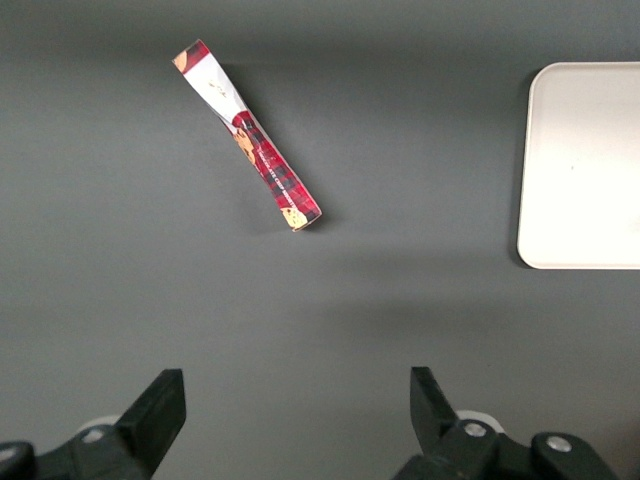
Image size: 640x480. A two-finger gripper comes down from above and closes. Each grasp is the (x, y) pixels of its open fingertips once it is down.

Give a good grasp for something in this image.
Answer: [[236, 153], [272, 127]]

